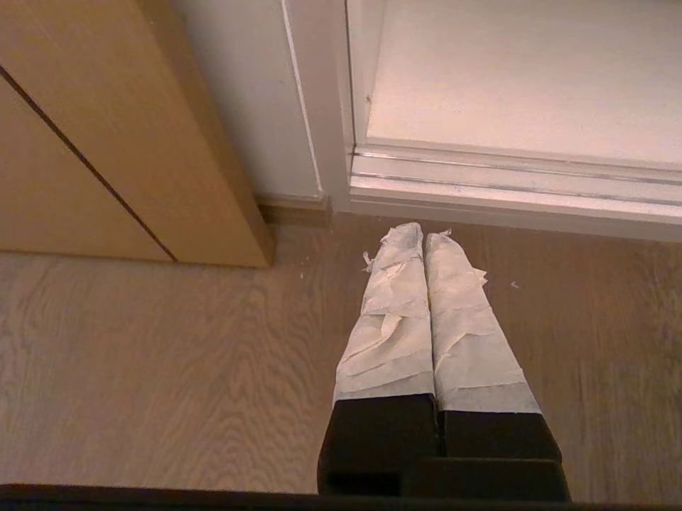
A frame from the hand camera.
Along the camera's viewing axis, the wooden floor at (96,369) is 71.5 centimetres out.
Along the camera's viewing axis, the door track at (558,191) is 72.1 centimetres out.
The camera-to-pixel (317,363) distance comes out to 69.4 centimetres.
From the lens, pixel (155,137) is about 47.0 centimetres away.
